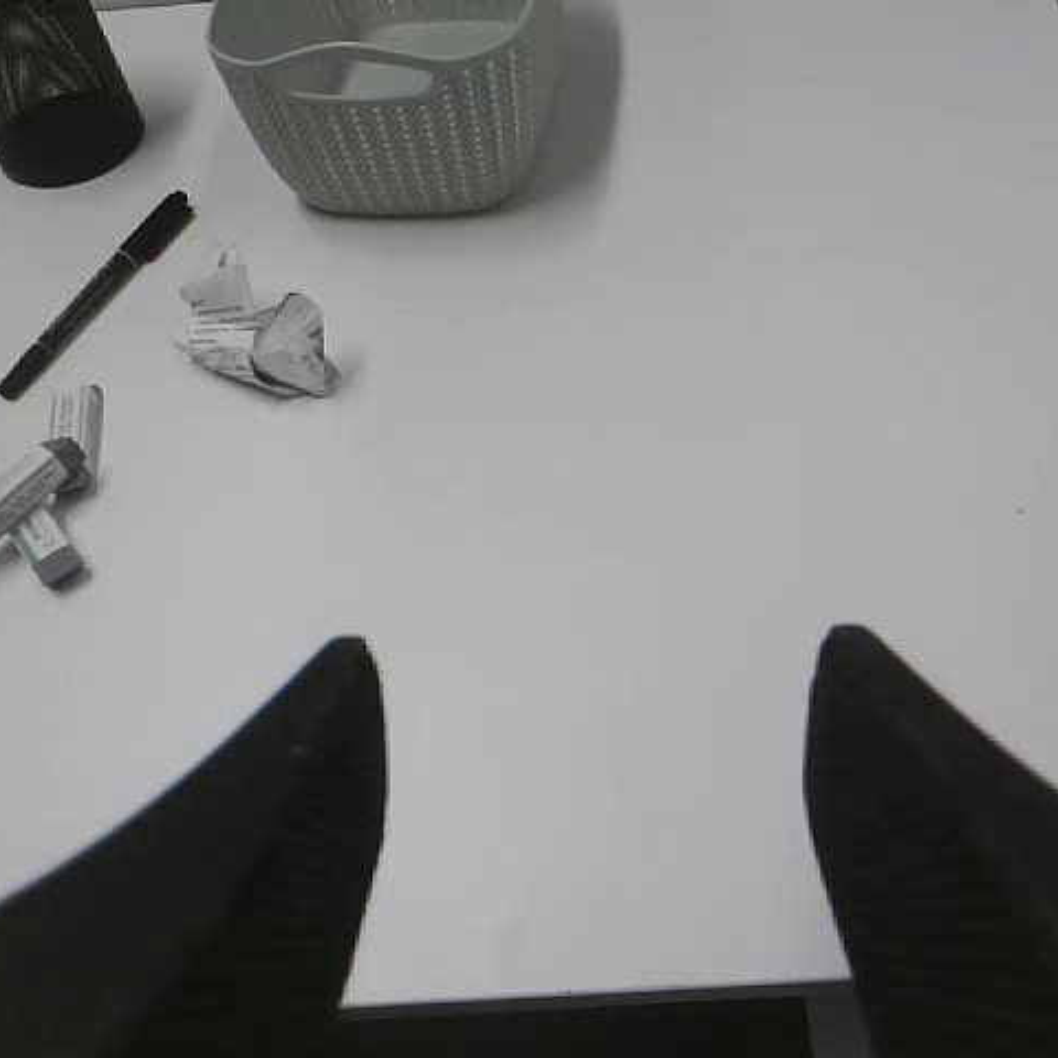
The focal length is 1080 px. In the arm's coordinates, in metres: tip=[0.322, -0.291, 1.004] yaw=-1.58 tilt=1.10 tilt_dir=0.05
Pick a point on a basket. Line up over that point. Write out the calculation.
Basket: at (400, 146)
Spot straight below the gripper: below the picture
Gap right in the picture ≈ -0.101 m
Gap up in the picture ≈ 0.372 m
Picture right, in the arm's axes = (cos(yaw), sin(yaw)) = (cos(-1.58), sin(-1.58)) = (-0.009, -1.000)
Picture up, in the arm's axes = (-sin(yaw), cos(yaw)) = (1.000, -0.009)
Move = gap right × picture right + gap up × picture up = -0.101 × (-0.009, -1.000) + 0.372 × (1.000, -0.009) = (0.373, 0.098) m
New position = tip + move = (0.322, -0.291) + (0.373, 0.098) = (0.695, -0.193) m
Distance to move = √(0.373² + 0.098²) = 0.386 m
Lined up already (within 0.02 m)? 0.386 ≥ 0.02, so no
